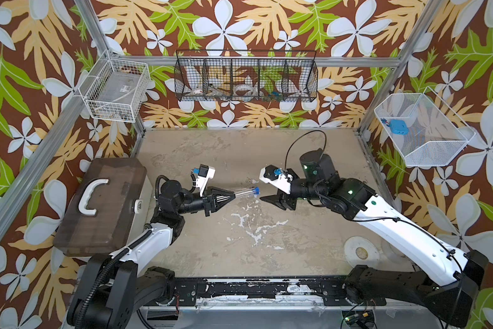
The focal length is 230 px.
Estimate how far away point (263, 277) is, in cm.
80.1
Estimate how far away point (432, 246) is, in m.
0.42
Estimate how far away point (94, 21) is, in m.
0.83
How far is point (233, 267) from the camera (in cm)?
81.4
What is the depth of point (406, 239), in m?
0.44
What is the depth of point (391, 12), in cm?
82.2
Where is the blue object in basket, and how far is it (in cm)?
(397, 126), 87.1 cm
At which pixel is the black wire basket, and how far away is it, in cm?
(205, 76), 98.8 cm
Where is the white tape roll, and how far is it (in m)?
(357, 250), 0.838 m
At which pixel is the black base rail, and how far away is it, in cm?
(197, 291), 75.8 cm
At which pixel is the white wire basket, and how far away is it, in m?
(115, 90), 0.872 m
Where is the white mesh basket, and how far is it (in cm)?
(427, 132), 82.3 cm
